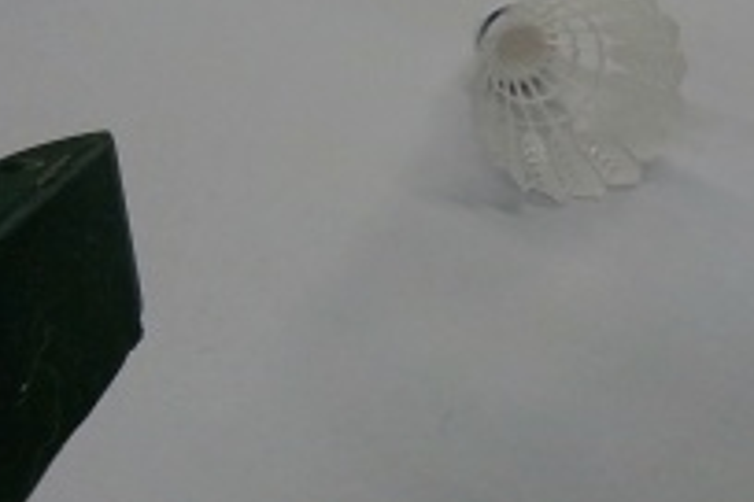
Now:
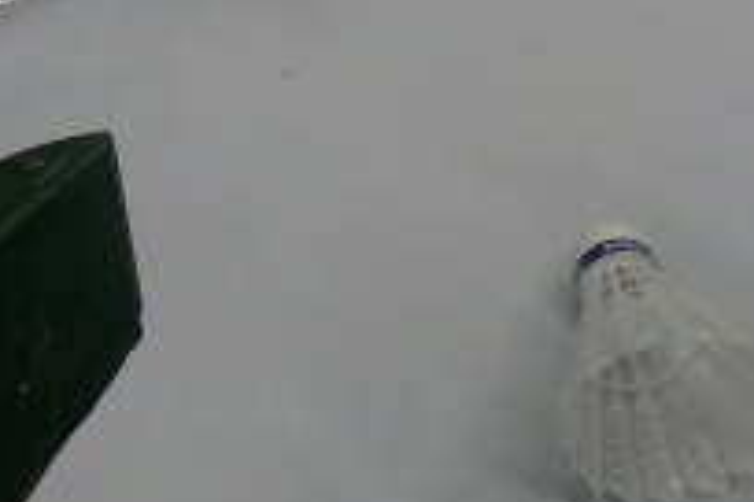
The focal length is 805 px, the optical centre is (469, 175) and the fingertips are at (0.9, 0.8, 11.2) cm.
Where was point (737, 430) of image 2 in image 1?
[642, 129]
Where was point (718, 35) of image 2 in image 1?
out of view
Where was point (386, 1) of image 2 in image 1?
out of view
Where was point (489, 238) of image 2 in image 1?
[399, 52]
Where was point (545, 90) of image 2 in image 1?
out of view
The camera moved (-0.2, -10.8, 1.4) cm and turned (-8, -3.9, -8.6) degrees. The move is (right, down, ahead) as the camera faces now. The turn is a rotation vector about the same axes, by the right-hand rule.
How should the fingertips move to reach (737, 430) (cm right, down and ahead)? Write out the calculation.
Same point in image 1: (642, 129)
Lens distortion: small
Without the rotation = (642, 129) rotated by (8, 3.9, 8.6) degrees = (717, 45)
Disparity in y = 45 - 430 = -385 px
Pixels from centre = 45 - 175 = -130 px
Depth = (focal length * move down - pixels from centre * move ahead) / disparity = (805 * (-10.8) - (-130) * 1.4) / (-385) = (-8694 - (-182)) / (-385) = -8512 / (-385) = 22.1 cm
Right of the camera = (x - centre x) * depth / focal length = (737 - 469) * 22.1 / 805 = 7.4 cm
Down from the camera = (y - centre y) * depth / focal length = (430 - 175) * 22.1 / 805 = 7.0 cm
Offset = (right, down, depth) - fingertips = (7.4, 7.0, 22.1) - (0.9, 0.8, 11.2) = (6.5, 6.2, 10.9) cm
Is that point where the fingertips would close? no
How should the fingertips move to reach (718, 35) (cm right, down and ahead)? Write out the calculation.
Same point in image 1: out of view, so can't triangulate
Depth by eye ~ 34.7 cm
Right of the camera = (x - centre x) * depth / focal length = (718 - 469) * 34.7 / 805 = 10.7 cm
Down from the camera = (y - centre y) * depth / focal length = (35 - 175) * 34.7 / 805 = -6.0 cm
Offset = (right, down, depth) - fingertips = (10.7, -6.0, 34.7) - (0.9, 0.8, 11.2) = (9.8, -6.8, 23.5) cm
Is that point where the fingertips would close? no
